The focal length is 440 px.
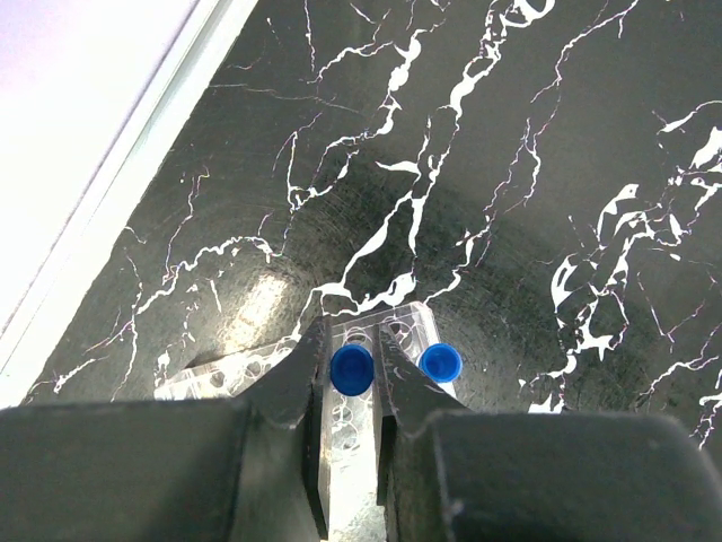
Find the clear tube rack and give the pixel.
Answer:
(226, 367)

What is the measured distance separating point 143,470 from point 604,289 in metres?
0.256

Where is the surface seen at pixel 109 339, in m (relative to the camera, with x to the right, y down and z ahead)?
(-0.134, 0.034, 0.232)

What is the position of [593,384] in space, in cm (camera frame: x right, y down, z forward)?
(12.8, 6.1, 24.2)

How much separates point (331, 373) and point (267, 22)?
7.53 inches

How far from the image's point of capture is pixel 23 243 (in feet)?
0.708

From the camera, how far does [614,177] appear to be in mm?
236

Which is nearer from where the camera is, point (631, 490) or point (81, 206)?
point (631, 490)

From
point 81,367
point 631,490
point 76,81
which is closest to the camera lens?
point 631,490

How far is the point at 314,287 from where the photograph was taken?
0.767ft

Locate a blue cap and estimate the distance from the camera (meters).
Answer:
[351,368], 0.131 meters

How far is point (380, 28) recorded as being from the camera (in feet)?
0.748

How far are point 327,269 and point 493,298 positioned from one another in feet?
0.297

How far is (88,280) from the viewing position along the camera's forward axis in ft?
0.753

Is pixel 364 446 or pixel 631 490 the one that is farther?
pixel 364 446

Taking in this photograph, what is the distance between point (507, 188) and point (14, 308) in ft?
0.870

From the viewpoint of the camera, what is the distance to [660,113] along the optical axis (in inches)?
9.26

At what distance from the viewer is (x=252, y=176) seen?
23.0 cm

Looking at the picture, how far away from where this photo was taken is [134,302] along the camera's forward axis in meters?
0.231
